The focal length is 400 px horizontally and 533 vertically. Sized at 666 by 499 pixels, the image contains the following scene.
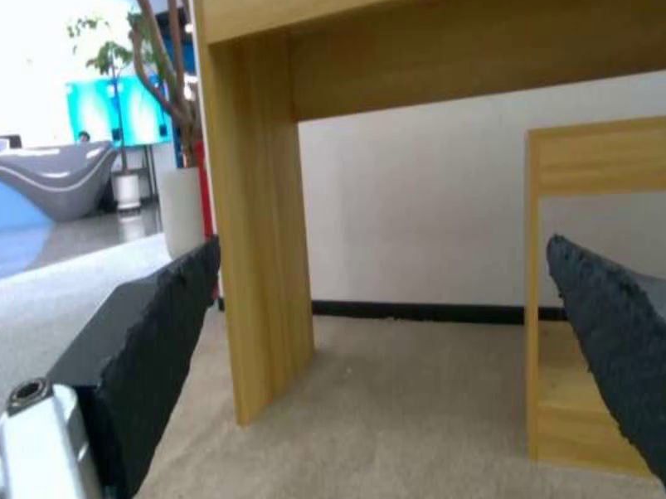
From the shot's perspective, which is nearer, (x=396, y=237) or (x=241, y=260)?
(x=241, y=260)

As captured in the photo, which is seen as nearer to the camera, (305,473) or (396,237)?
(305,473)

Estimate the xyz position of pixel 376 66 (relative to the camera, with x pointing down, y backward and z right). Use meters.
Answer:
(-0.370, -1.082, 0.119)

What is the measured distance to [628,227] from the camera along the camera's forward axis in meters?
1.135

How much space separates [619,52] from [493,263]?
58.8cm

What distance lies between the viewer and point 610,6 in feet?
2.800

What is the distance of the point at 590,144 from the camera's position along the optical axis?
0.668 metres

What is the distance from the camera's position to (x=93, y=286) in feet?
8.066

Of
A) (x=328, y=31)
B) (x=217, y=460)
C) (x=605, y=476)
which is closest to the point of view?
(x=605, y=476)

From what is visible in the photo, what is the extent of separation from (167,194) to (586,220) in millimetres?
1758

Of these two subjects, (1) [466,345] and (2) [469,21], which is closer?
(2) [469,21]

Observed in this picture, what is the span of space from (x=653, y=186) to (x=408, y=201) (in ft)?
2.704

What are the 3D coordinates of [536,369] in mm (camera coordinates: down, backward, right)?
(173, -752, 391)

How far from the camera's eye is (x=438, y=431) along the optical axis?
0.875 metres

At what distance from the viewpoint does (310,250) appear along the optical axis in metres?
1.584

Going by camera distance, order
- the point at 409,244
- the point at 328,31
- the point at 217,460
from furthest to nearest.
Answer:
the point at 409,244
the point at 328,31
the point at 217,460

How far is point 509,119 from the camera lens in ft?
4.121

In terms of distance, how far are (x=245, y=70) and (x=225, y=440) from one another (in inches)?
26.13

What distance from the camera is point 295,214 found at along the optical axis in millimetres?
1212

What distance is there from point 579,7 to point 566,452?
72.3cm

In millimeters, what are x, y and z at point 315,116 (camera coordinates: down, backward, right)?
(-291, -1177, -50)

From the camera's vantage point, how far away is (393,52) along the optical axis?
1059 mm

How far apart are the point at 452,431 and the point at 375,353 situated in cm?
40.1
